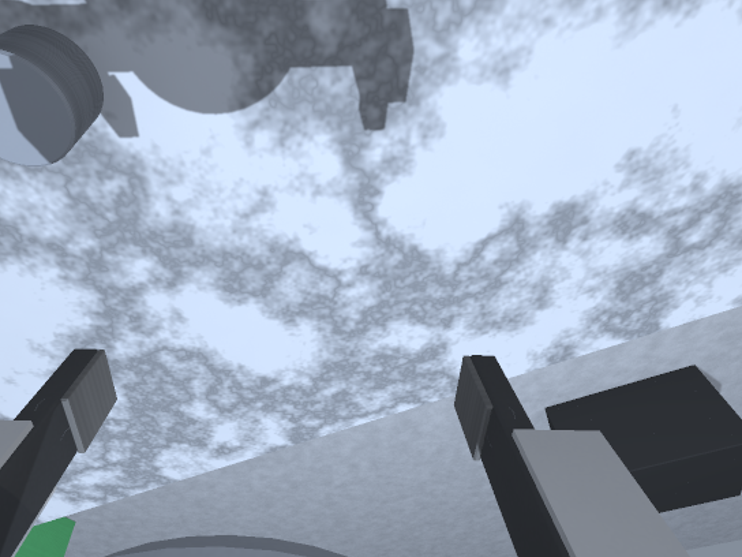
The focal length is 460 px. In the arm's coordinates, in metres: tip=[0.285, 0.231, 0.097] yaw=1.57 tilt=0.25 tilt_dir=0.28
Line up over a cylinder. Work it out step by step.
Cylinder: at (25, 94)
Where the gripper would land: (286, 170)
Error right in the image ≈ -0.081 m
Error up in the image ≈ 0.044 m
Image right, in the arm's axes = (cos(yaw), sin(yaw)) = (cos(1.57), sin(1.57)) = (0.001, 1.000)
Image up, in the arm's axes = (-sin(yaw), cos(yaw)) = (-1.000, 0.001)
Move = error right × image right + error up × image up = -0.081 × (0.001, 1.000) + 0.044 × (-1.000, 0.001) = (-0.044, -0.081) m
Target = tip + move = (0.285, 0.231) + (-0.044, -0.081) = (0.241, 0.150) m
Length of the move = √((-0.044)² + (-0.081)²) = 0.092 m
Lined up already (within 0.02 m)? 0.092 ≥ 0.02, so no
